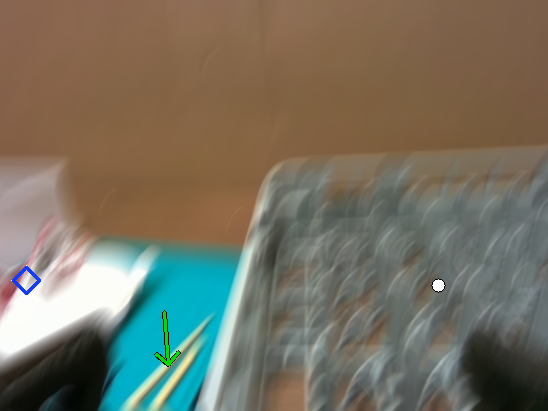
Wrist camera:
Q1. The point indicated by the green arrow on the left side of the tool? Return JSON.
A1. {"result": true}

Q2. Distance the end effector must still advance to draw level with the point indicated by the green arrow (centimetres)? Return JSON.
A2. {"result_cm": 15.6}

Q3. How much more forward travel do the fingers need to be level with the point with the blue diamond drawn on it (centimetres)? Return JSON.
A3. {"result_cm": 25.8}

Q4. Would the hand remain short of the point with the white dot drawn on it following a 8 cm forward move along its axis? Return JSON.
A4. {"result": true}

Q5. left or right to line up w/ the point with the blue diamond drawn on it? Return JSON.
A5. {"result": "left"}

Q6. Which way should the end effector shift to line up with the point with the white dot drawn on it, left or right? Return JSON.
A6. {"result": "right"}

